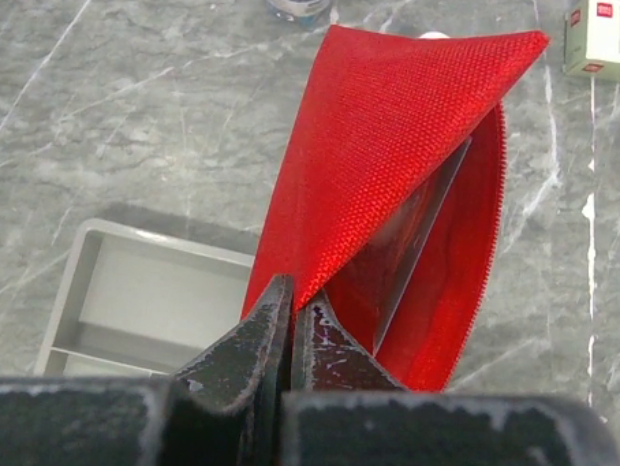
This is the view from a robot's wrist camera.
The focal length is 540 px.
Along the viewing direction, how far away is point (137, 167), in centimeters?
40.1

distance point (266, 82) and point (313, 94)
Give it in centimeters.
26.4

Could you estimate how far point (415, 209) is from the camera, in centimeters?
17.7

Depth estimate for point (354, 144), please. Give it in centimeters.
13.3

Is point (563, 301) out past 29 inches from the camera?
no

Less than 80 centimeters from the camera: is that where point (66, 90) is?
yes

